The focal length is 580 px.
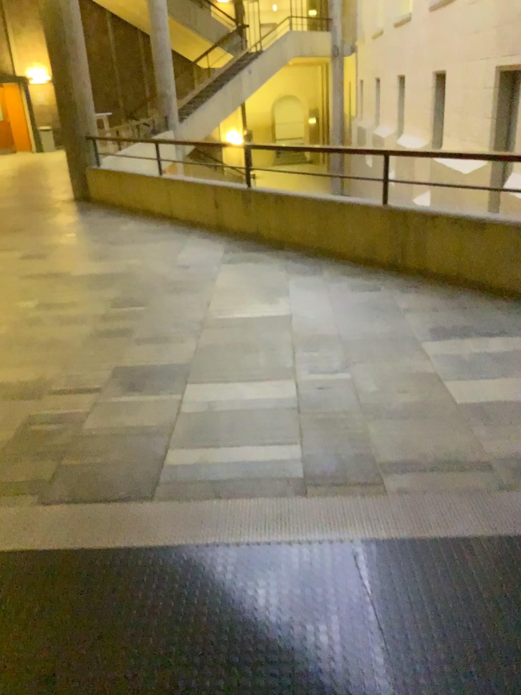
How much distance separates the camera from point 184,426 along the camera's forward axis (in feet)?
8.88

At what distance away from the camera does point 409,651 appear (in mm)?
1536

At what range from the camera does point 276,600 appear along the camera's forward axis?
1720 millimetres

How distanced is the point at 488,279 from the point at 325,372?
1777mm

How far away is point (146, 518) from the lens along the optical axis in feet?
6.88

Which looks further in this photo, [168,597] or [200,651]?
[168,597]

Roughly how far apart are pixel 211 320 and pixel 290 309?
549 mm

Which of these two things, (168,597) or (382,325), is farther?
(382,325)

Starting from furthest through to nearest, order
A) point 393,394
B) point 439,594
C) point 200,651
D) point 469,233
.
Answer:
point 469,233
point 393,394
point 439,594
point 200,651

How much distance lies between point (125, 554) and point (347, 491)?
33.0 inches

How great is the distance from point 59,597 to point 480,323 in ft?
9.31

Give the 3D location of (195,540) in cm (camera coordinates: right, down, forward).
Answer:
(-22, 68, 199)

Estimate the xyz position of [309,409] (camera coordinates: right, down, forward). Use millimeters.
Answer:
(239, 334, 2775)

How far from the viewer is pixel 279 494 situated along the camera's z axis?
2.22 metres

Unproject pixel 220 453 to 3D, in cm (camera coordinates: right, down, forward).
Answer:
(-17, 49, 249)

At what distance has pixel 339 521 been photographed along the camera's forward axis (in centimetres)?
206

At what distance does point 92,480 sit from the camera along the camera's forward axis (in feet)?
7.75

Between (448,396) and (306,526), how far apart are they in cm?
115

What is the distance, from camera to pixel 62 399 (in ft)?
9.90

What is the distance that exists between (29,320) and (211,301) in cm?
129

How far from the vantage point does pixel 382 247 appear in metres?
4.86

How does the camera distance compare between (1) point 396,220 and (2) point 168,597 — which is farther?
(1) point 396,220

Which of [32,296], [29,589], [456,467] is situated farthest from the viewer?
[32,296]
